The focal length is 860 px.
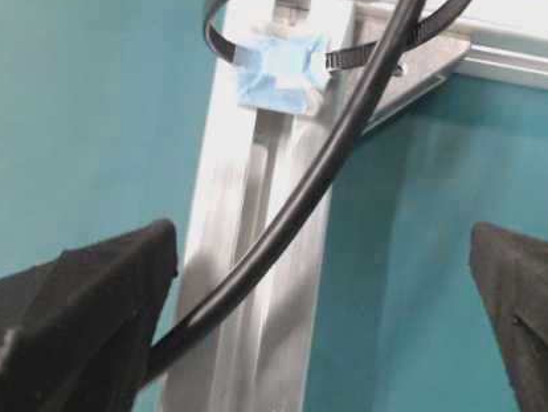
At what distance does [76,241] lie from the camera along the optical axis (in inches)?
7.98

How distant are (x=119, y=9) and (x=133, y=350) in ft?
0.365

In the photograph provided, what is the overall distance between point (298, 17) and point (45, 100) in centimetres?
6.5

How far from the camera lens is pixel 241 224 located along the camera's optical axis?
180 mm

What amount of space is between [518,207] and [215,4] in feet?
0.330

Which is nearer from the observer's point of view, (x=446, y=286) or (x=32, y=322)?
(x=32, y=322)

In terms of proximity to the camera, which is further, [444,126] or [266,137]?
[444,126]

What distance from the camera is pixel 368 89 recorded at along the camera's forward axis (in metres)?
0.142

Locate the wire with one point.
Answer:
[324,167]

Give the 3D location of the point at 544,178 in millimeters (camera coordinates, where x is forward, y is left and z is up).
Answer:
(219, -70, 7)

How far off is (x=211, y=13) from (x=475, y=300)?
0.098 meters

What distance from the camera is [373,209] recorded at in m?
0.212

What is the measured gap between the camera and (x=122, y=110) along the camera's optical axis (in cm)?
21.1

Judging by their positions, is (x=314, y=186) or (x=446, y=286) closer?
(x=314, y=186)

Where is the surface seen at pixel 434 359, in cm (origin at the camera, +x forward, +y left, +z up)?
(20.5, -3.9, -3.7)

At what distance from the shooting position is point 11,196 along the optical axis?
20.4cm

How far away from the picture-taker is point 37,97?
210 mm

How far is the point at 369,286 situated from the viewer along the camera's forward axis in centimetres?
20.8
